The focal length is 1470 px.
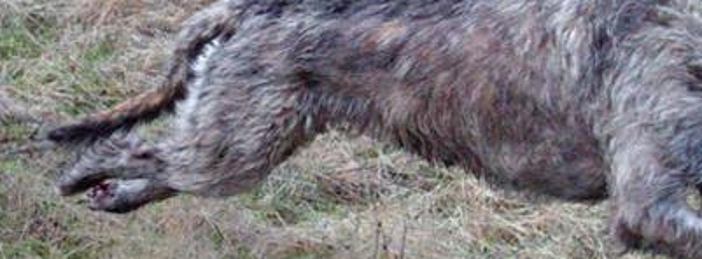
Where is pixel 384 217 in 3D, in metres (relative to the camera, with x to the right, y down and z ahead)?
(0.15, 0.39, 6.46)

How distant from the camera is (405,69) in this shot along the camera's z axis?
5.35 meters

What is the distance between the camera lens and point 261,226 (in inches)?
252

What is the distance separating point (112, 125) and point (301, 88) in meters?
0.92

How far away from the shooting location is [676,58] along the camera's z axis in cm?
488

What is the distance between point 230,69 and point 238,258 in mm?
1032

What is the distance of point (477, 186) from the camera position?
679cm

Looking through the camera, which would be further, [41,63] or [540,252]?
[41,63]

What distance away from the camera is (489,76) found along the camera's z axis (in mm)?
5259

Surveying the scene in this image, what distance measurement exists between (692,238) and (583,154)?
0.59m

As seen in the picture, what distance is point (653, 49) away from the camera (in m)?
4.93

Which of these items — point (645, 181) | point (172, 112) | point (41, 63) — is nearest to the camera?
point (645, 181)

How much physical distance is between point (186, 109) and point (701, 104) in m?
1.94

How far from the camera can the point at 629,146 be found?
4866 mm

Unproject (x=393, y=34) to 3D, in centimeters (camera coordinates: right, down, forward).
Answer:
(15, -35, 540)

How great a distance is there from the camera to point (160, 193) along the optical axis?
5743 mm

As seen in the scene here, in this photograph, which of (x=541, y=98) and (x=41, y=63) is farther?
(x=41, y=63)

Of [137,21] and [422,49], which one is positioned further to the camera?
[137,21]

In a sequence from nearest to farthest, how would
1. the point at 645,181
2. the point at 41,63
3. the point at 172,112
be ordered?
the point at 645,181
the point at 172,112
the point at 41,63

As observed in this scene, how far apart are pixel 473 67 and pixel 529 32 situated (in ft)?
0.77

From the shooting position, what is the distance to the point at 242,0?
5703 mm

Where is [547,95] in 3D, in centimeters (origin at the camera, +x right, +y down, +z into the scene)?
(69, -12, 517)

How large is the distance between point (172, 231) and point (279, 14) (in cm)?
117
